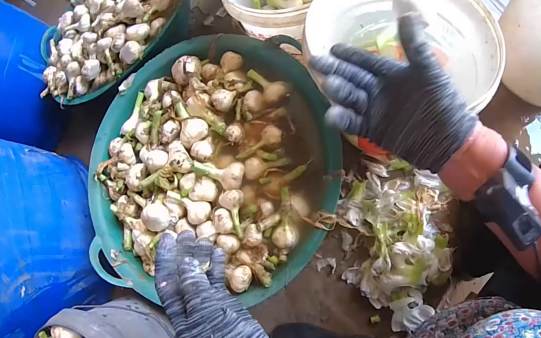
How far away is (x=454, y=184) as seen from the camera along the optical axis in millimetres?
249

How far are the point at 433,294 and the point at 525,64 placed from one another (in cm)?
54.5

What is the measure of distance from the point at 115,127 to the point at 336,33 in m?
0.492

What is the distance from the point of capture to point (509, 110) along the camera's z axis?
587 millimetres

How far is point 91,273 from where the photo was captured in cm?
65.7

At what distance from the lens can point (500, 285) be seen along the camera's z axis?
305mm

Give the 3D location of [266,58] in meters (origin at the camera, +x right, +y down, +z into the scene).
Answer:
(-0.016, -0.216, 0.590)

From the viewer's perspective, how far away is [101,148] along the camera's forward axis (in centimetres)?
63.2

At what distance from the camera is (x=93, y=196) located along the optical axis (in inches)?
24.19

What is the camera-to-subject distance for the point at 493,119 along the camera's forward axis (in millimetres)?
592

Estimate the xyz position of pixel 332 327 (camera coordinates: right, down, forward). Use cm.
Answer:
(13.1, 35.8, 63.6)

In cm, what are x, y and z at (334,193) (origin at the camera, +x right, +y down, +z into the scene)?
(10.5, 4.0, 51.0)

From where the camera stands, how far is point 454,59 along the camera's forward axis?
1.642ft

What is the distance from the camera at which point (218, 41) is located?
60.2 cm
